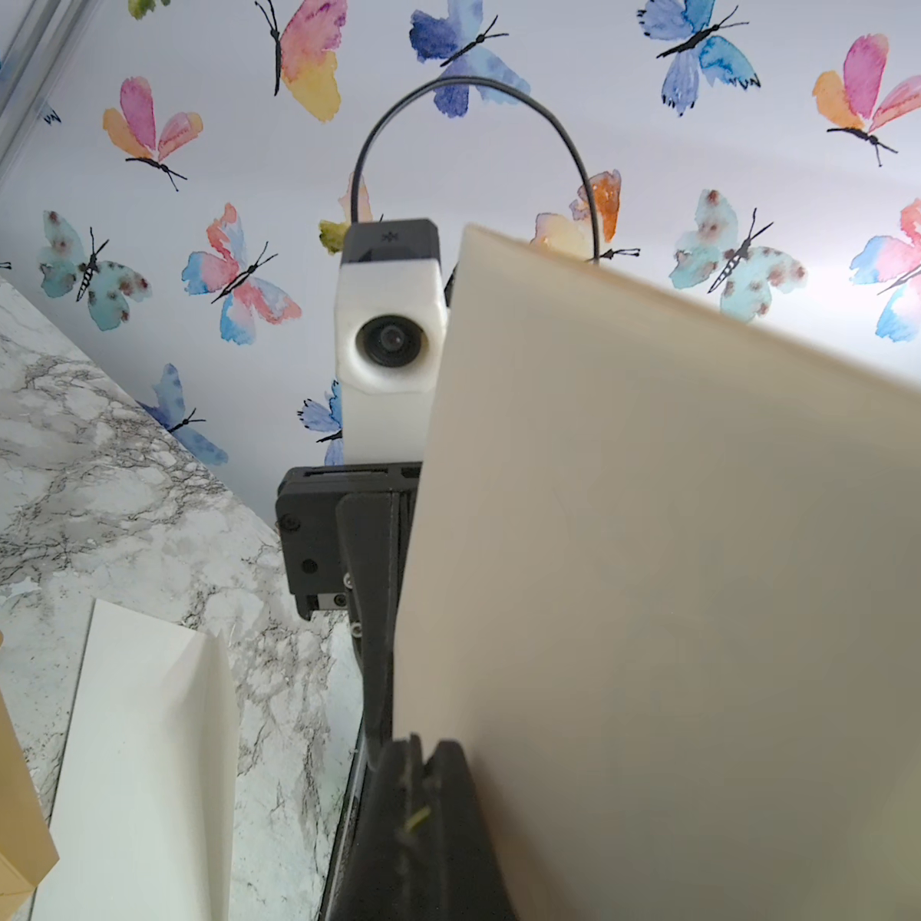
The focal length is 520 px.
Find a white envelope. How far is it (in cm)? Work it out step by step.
Pixel: (146, 788)
Opposite edges: (64, 760), (233, 794)
Apparent size = sqrt((233 - 64)**2 + (794 - 760)**2) = 172 px
Real size ~ 12.3 cm
Distance = focal length * real size / apparent size = 520 * 12.3 / 172 = 37.2 cm
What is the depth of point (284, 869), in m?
0.394
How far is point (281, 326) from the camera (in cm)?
67.6
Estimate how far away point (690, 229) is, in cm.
59.4
